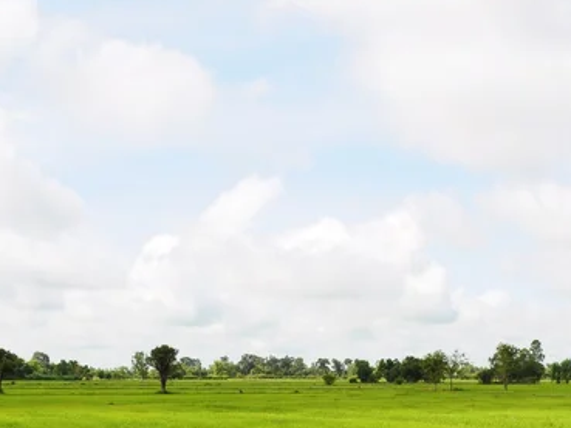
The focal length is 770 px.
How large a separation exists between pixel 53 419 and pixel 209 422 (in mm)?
8303

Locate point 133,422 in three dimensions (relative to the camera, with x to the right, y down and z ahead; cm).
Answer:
(-749, 1035, 3833)

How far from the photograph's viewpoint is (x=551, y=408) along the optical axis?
59.4m

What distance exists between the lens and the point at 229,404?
65.3 m

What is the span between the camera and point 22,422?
1473 inches

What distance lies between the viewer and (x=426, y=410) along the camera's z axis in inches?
2213

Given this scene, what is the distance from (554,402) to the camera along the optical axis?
72858 millimetres

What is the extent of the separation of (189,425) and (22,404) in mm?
31908

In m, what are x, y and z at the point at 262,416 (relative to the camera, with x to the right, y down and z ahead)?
(-1.33, 11.78, 44.66)

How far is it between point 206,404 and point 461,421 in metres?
28.5

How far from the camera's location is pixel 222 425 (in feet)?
122

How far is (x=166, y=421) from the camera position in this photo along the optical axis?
39.7m

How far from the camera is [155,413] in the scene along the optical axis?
158 ft

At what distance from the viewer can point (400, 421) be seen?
42259mm

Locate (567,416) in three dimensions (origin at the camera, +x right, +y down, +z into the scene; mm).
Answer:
(17635, 12706, 47411)
